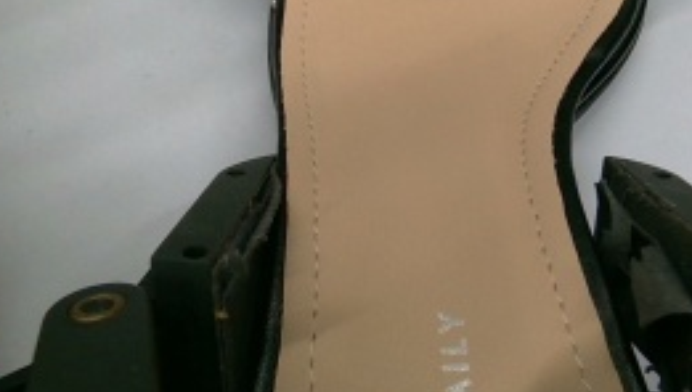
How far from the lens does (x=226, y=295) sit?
0.07 meters

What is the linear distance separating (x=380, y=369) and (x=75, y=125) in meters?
0.10

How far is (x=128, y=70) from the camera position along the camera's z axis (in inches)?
5.43

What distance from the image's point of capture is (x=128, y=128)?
13.3 cm

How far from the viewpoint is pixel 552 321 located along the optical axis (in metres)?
0.07

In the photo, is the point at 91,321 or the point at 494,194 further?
the point at 494,194

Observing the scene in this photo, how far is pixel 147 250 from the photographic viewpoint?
0.406ft

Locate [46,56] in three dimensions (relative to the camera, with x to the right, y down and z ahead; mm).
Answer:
(-70, -33, 140)

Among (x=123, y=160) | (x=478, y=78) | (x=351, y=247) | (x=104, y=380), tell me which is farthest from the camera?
(x=123, y=160)

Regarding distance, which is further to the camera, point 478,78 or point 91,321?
point 478,78

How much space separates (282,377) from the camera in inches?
2.56

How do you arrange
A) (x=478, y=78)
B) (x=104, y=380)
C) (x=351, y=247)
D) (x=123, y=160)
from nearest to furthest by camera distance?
(x=104, y=380), (x=351, y=247), (x=478, y=78), (x=123, y=160)

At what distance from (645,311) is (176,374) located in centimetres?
6.2

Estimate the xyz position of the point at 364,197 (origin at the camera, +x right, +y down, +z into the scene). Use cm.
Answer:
(0.3, 0.0, 9.1)

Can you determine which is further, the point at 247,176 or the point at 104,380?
the point at 247,176

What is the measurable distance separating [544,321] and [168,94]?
0.10m

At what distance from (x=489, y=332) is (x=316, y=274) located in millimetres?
24

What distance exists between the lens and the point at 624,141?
125 millimetres

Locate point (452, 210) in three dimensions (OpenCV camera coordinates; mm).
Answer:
(17, 2, 89)

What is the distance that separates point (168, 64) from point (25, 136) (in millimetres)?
35

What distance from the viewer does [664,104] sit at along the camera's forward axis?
127mm

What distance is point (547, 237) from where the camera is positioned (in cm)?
8.3

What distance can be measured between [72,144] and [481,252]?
0.10m
